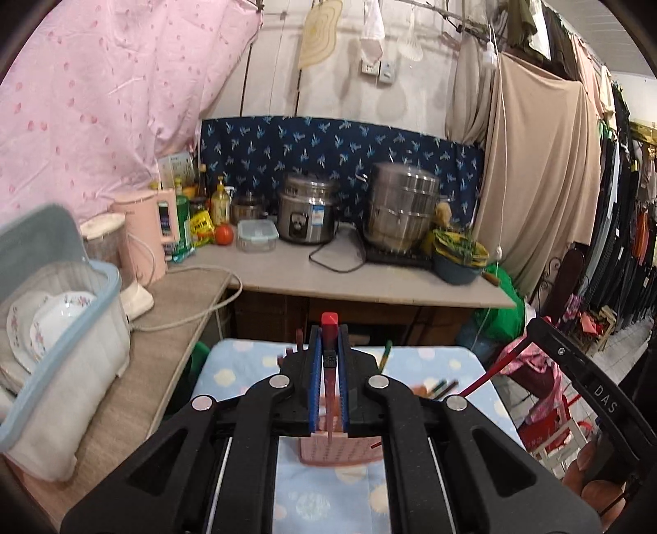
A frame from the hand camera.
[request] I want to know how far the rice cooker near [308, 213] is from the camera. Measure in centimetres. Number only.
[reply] 92.8
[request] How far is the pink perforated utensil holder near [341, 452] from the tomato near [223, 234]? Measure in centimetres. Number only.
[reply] 83.2
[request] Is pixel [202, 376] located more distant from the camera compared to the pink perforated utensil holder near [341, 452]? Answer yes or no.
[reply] yes
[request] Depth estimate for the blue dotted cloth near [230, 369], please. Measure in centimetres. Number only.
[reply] 48.0
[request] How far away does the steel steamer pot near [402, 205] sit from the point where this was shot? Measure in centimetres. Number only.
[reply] 85.0
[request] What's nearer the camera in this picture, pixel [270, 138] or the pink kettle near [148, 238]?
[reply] pink kettle near [148, 238]
